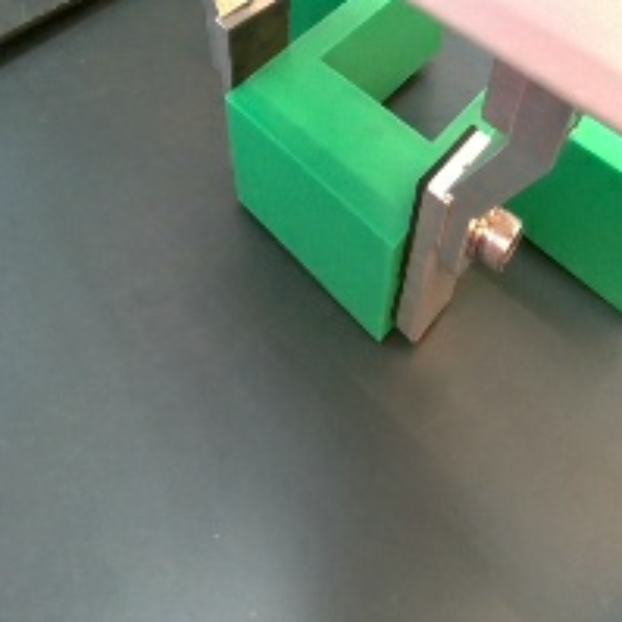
> Is pixel (301, 348) out past 0.06 m from the camera? Format: JSON
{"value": true}
> Calculate the distance from pixel (160, 345) to pixel (598, 151). (in metres) Roughly is fine. Format: JSON
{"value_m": 0.13}
> In this picture, how far from the camera is pixel (160, 345)? (in metres) Roughly is fine. Format: JSON
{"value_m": 0.14}
